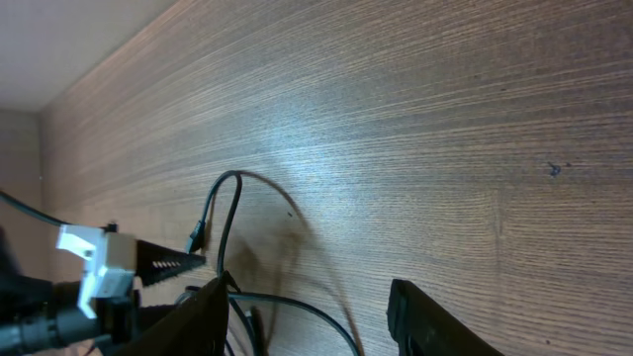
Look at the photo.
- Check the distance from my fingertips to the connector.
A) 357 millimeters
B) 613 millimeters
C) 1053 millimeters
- A
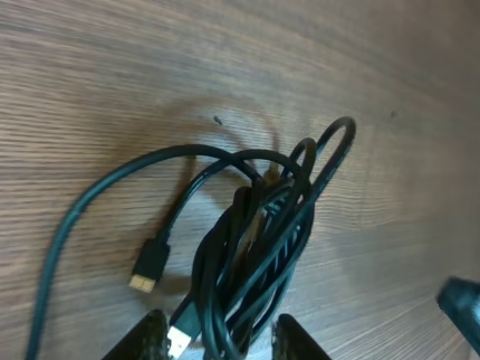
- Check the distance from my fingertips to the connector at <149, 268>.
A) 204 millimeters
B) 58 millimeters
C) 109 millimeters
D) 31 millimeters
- C
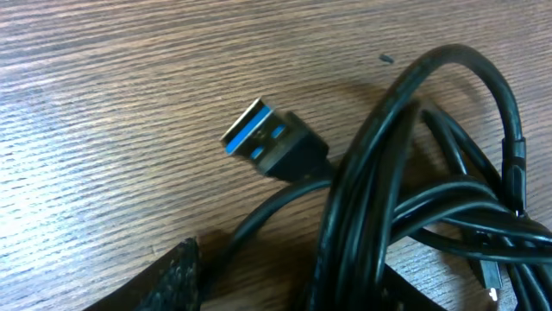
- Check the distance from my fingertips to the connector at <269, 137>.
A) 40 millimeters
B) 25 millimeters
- A
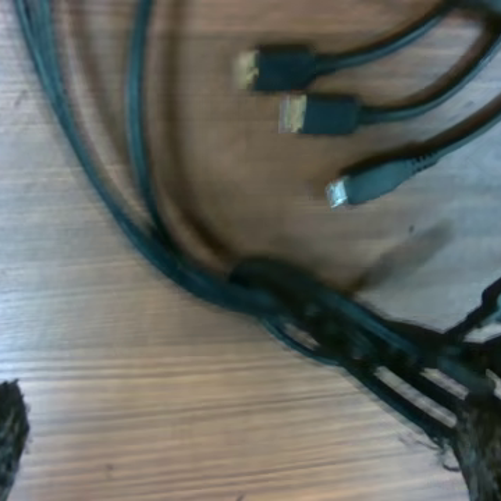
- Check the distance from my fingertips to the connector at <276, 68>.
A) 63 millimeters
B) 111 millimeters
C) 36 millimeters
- B
